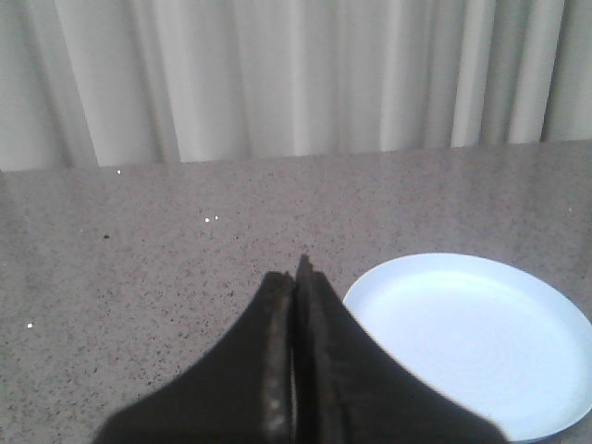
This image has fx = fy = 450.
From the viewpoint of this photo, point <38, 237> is five hundred forty millimetres away.
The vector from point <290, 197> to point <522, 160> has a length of three hundred twenty-nine millimetres.
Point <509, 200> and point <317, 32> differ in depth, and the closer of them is point <509, 200>.
